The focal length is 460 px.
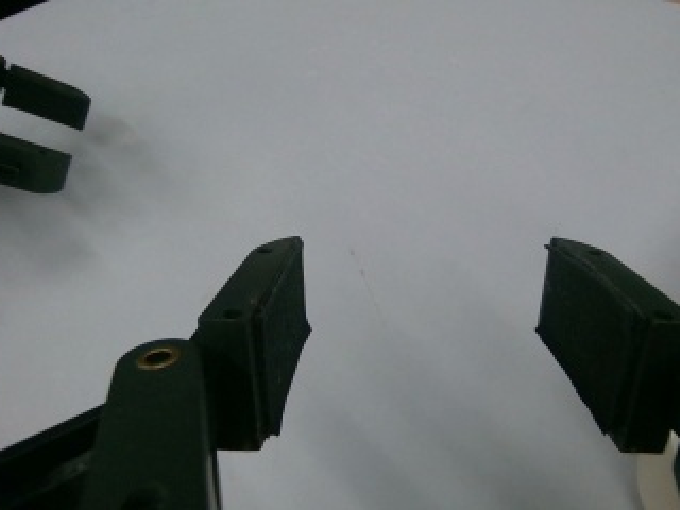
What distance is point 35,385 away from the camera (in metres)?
0.215

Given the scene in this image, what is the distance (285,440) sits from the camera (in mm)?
182

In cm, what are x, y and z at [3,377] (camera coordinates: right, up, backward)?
(-15.0, -5.5, -22.0)

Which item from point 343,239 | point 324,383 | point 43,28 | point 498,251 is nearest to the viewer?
point 324,383

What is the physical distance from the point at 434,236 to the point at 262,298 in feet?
0.529

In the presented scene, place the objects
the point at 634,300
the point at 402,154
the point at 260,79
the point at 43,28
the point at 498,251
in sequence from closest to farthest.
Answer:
the point at 634,300 < the point at 498,251 < the point at 402,154 < the point at 260,79 < the point at 43,28

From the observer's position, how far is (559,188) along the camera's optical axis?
0.232 m

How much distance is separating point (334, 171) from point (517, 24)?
0.190 meters

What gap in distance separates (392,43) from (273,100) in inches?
3.90

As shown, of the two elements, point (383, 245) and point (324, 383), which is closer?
point (324, 383)

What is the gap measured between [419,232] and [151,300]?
13.6 cm

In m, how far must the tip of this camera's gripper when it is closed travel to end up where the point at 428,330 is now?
0.094

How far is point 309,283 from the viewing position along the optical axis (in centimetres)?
22.4

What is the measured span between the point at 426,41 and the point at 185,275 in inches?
9.24

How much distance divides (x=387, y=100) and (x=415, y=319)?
0.522ft

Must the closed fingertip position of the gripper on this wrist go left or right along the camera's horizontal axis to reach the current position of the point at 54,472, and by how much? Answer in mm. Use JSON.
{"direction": "left", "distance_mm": 59}

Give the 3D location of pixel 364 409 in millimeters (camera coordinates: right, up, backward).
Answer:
(10, -61, -184)

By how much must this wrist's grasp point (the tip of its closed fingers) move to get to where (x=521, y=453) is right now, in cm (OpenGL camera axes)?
(4.7, -6.7, -5.3)

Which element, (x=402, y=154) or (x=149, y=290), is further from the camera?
(x=402, y=154)

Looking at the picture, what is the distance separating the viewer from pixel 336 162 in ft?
0.886

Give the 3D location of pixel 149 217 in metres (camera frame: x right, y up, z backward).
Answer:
(-0.106, 0.021, -0.270)

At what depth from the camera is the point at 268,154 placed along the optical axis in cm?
28.5

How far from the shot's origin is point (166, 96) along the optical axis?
1.114 ft

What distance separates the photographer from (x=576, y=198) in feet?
0.742

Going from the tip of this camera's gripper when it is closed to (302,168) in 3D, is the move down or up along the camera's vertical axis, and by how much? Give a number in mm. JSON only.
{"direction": "up", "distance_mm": 56}

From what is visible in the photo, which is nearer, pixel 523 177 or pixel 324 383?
pixel 324 383

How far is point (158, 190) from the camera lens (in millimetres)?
282
